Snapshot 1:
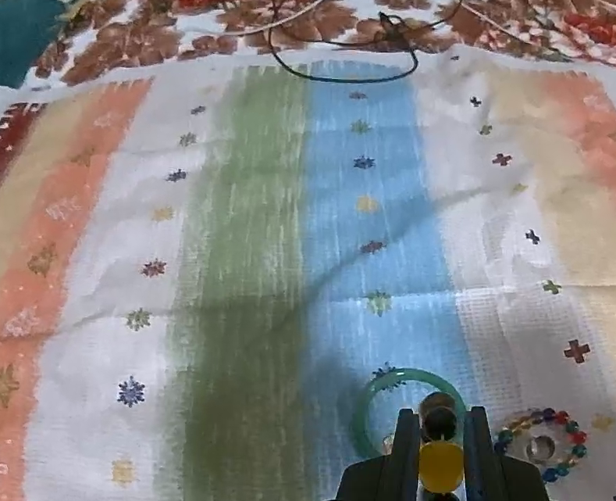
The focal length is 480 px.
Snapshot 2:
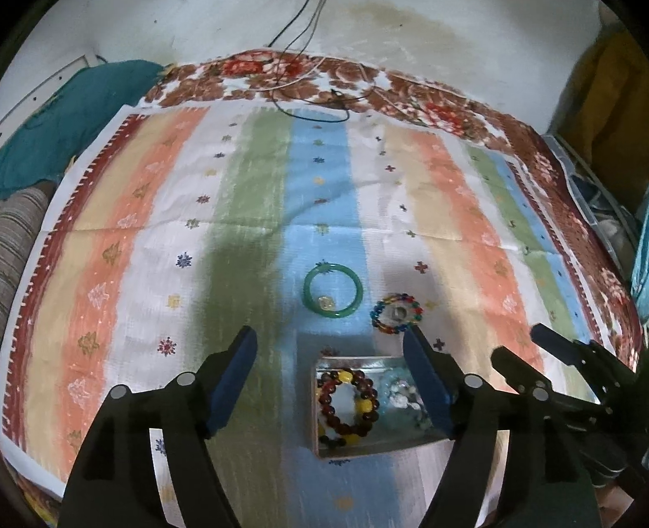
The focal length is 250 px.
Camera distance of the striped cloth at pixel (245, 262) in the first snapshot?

39.3cm

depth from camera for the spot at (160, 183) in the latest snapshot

35.8cm

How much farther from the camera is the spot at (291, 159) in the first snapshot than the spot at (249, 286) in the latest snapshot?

18.2cm

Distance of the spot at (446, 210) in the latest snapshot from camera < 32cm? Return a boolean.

False

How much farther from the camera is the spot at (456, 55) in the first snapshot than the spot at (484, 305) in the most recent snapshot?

27.2cm

